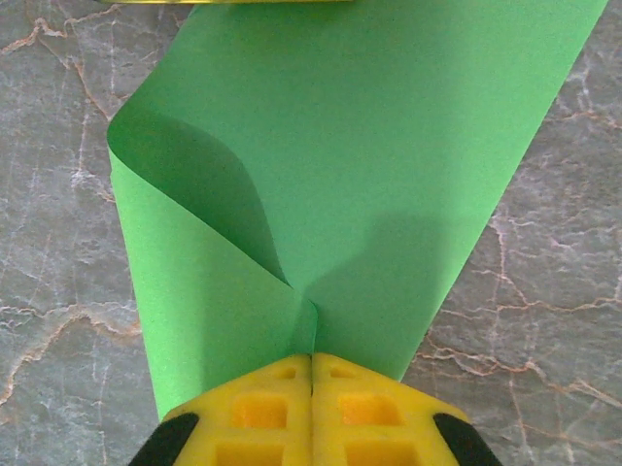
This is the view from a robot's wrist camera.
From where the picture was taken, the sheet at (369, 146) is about 9.1 cm away.
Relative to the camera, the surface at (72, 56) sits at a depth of 12.0 cm.
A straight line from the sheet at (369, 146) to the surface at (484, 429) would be 7.0 cm long.
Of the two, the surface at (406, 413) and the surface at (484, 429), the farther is the surface at (484, 429).
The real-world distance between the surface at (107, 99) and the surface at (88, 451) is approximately 10.5 cm.
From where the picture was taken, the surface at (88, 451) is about 10.9 cm away.
